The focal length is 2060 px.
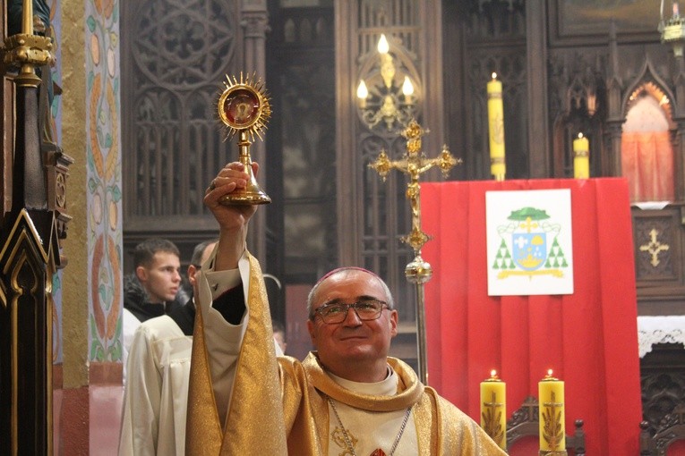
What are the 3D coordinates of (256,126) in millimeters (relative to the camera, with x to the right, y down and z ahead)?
(-185, -219, 4425)

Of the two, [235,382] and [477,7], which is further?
[477,7]

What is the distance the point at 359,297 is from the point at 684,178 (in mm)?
12596

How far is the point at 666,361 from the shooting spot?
16423mm

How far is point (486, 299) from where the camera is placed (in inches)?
487

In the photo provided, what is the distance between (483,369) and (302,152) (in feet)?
27.8

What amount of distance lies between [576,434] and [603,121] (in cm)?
854

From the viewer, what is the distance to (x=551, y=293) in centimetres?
1222

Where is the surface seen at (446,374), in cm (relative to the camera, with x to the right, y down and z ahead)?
(61, 86, 1214)

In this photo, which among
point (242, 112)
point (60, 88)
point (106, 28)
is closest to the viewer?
point (242, 112)

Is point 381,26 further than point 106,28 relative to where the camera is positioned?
Yes

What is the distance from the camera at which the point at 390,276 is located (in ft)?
56.0

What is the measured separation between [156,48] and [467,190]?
20.1 ft

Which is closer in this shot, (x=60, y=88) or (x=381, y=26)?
(x=60, y=88)

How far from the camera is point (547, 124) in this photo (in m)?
18.5

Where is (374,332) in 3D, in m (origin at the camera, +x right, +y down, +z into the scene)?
(0.08, 0.25, 4.86)

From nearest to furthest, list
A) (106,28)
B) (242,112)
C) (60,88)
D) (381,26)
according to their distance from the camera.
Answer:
(242,112)
(60,88)
(106,28)
(381,26)

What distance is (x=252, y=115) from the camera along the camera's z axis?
4.40 m

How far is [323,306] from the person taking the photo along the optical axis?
4.91m

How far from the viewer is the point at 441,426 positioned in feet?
17.0

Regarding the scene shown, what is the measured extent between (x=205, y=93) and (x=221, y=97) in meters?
13.7

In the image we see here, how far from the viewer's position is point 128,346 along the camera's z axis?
32.0ft

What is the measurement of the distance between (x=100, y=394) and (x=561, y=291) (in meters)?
5.23
